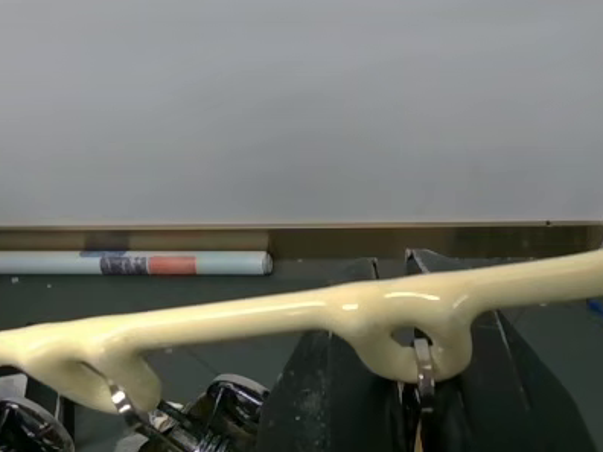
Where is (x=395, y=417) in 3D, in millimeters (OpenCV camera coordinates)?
(10, 21, 65)

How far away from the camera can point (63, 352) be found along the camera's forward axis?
2.86 inches

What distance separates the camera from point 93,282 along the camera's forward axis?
3.812ft

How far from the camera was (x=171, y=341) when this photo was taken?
70mm

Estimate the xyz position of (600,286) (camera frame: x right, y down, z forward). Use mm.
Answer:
(34, 7, 64)

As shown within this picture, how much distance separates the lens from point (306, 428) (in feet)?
0.209

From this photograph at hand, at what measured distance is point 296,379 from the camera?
70mm

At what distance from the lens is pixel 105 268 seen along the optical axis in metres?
1.152

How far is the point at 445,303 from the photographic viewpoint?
64 mm

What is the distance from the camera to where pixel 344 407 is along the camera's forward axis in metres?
0.065

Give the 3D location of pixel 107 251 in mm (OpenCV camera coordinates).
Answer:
(-370, 50, 1171)

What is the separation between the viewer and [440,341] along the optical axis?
65 millimetres
